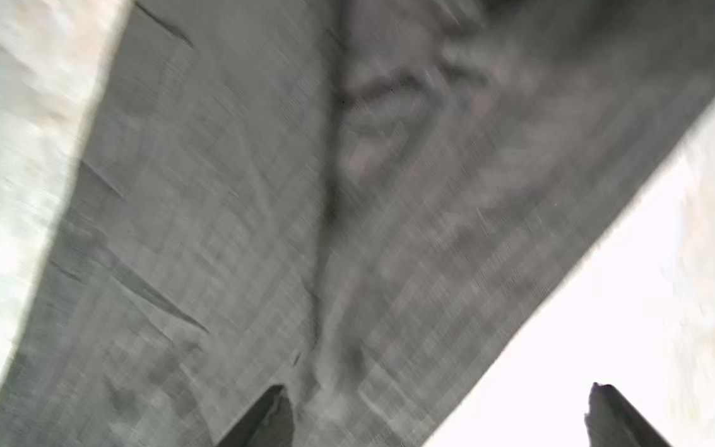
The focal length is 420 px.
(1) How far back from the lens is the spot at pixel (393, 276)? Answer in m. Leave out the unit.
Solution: 0.226
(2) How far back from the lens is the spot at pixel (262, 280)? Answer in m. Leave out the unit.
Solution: 0.264
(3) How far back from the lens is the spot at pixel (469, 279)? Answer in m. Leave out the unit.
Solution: 0.208
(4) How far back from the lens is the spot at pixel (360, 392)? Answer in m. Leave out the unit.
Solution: 0.254
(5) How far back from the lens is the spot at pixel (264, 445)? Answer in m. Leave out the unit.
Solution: 0.089
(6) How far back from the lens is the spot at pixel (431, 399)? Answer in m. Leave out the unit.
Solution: 0.236
